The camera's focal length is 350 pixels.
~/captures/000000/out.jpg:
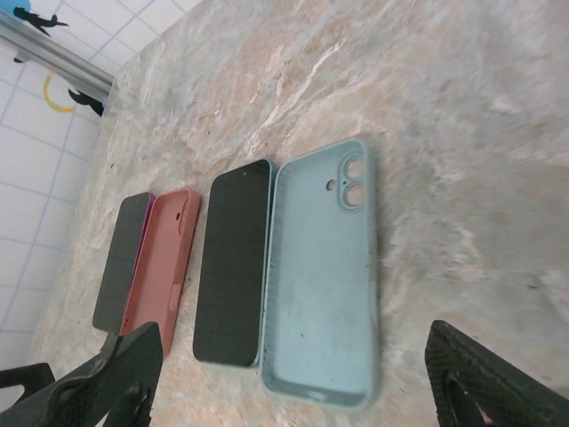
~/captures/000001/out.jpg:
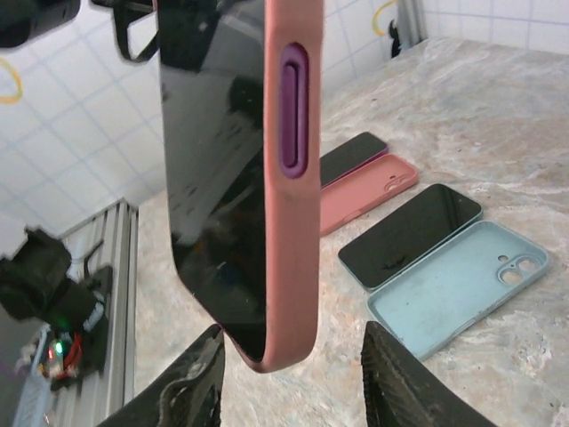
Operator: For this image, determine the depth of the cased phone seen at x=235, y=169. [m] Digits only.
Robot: 0.070
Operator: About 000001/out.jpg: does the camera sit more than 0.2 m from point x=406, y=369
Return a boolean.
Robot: false
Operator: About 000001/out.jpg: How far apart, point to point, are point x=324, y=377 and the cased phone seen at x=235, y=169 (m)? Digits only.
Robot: 0.280
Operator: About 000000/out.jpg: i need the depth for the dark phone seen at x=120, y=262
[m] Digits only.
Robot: 0.368
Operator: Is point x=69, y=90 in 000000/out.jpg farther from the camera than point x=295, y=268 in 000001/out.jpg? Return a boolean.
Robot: true
